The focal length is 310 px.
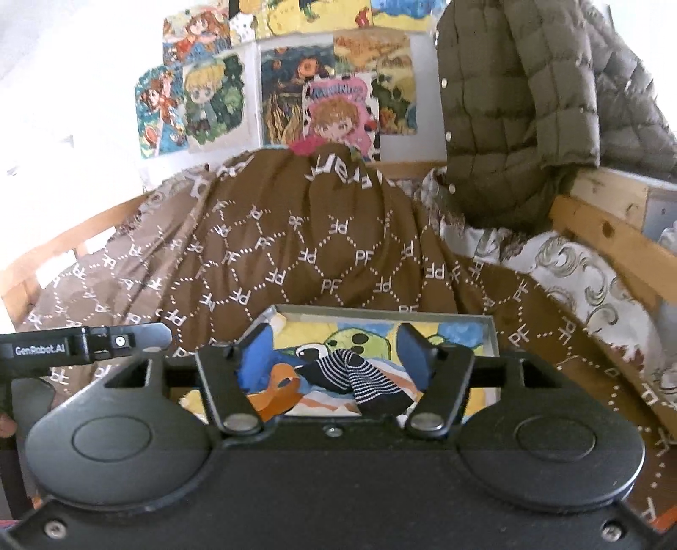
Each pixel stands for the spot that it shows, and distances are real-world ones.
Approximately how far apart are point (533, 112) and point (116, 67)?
1.568m

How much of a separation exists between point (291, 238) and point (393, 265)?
0.592 ft

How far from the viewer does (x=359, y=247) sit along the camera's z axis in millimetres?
526

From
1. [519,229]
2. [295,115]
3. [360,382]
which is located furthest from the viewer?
[295,115]

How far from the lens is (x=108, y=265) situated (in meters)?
0.528

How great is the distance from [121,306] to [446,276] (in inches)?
20.68

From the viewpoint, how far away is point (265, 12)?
0.848 metres

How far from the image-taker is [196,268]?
504mm

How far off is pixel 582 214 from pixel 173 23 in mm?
1484

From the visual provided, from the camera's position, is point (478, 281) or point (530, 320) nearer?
point (530, 320)

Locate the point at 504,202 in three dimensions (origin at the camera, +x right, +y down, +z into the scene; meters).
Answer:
(0.345, -0.120, 0.580)

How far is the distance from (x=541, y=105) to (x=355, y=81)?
25.69 inches

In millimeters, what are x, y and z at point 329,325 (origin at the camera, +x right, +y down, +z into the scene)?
(-13, 96, 454)

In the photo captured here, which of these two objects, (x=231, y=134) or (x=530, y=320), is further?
(x=231, y=134)

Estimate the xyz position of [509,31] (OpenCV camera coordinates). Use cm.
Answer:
(36.3, -48.7, 45.7)

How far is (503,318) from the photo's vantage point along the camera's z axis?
1.321ft

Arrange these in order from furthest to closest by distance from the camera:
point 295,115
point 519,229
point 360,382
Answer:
point 295,115
point 519,229
point 360,382

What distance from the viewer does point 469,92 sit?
0.605m

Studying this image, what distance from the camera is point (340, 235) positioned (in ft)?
1.766

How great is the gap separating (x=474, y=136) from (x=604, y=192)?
0.331 metres

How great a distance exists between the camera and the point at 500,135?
0.579 m

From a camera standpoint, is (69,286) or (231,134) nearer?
(69,286)

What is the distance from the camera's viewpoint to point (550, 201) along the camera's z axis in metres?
0.506
